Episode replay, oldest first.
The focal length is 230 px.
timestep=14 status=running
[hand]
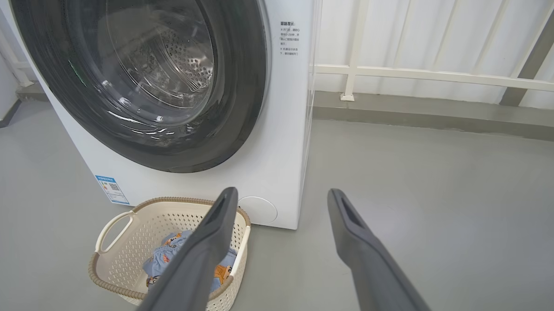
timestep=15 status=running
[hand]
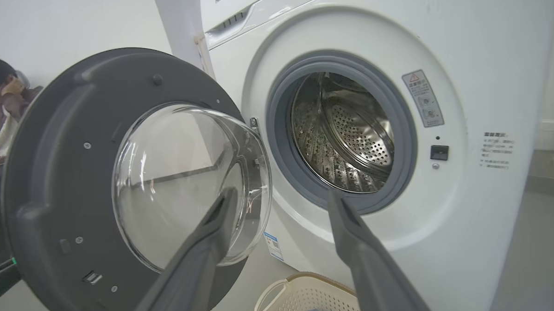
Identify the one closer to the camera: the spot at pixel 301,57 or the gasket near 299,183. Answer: spot at pixel 301,57
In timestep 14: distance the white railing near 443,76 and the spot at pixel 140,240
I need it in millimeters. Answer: 1300
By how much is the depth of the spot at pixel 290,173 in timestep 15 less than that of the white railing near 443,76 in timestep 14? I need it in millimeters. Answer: 485
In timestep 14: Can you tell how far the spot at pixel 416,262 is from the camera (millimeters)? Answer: 534
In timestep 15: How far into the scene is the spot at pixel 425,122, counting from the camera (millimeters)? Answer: 310
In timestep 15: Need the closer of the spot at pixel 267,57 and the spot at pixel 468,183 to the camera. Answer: spot at pixel 468,183
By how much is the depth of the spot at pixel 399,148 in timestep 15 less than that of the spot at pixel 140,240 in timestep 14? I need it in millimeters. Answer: 167
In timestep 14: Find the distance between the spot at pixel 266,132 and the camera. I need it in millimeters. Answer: 435
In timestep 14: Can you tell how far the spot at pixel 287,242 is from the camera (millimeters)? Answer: 582
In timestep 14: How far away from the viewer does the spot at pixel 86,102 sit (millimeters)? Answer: 446
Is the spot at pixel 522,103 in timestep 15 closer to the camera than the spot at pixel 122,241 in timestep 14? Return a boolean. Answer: true
